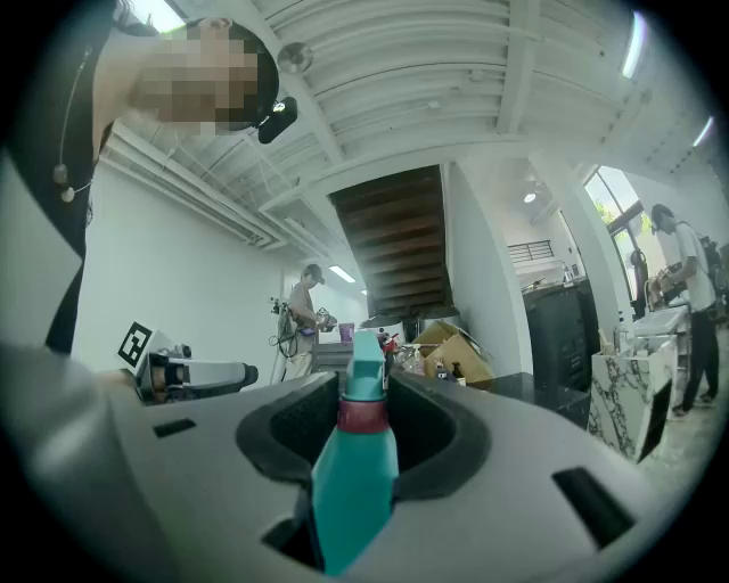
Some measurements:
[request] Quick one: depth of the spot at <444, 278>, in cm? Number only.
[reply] 242.8
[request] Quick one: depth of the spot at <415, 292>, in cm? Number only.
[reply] 274.4
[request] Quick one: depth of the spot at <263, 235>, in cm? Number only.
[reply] 208.4
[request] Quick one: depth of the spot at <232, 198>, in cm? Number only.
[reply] 169.1
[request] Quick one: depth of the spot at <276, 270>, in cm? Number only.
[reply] 261.5
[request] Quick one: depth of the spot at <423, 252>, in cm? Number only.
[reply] 235.5
